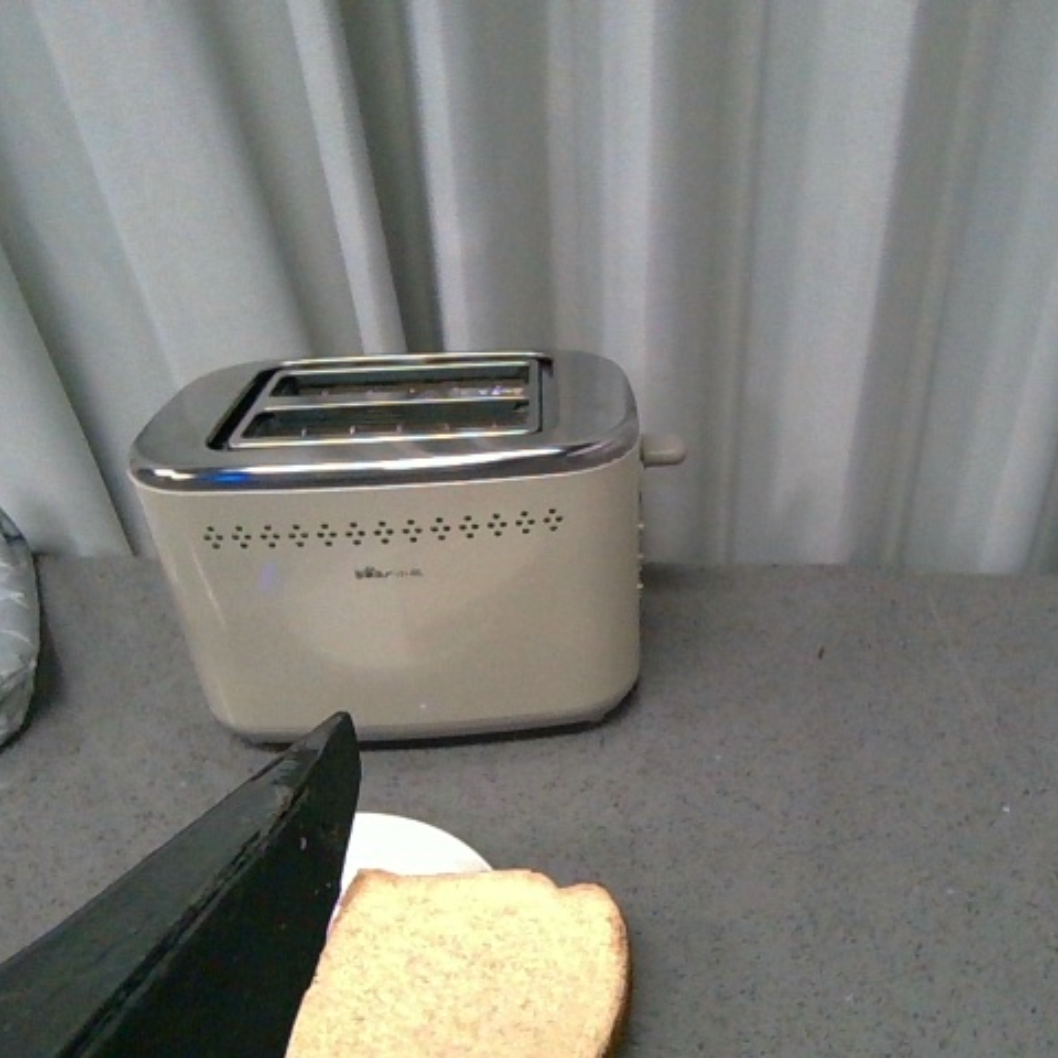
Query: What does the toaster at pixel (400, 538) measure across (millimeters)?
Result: 241 mm.
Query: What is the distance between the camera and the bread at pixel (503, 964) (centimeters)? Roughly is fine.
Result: 35 cm.
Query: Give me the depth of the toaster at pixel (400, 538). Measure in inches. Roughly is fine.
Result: 17 in.
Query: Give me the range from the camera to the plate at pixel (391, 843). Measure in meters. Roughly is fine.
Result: 0.43 m.
